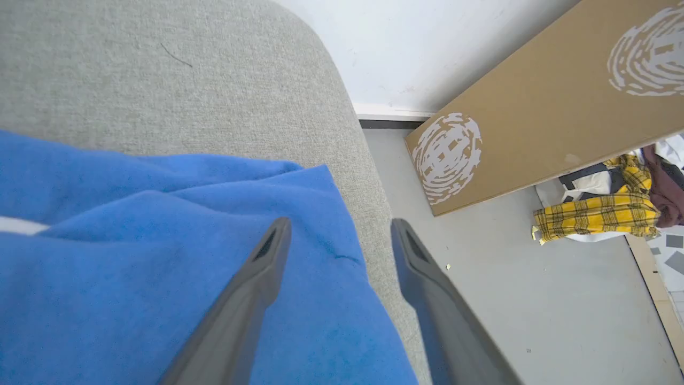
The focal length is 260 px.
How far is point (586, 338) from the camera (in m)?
0.91
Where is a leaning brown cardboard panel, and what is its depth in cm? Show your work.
Location: (545, 107)
Endpoints: (532, 38), (579, 168)
Apparent size = √((579 − 532)² + (168 − 38)²) = 138 px
Real size ≈ 24.7 cm
Distance = focal length × real size / apparent size = 260 × 24.7 / 138 = 46.5 cm
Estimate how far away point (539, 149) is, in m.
0.48
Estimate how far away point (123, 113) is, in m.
0.12
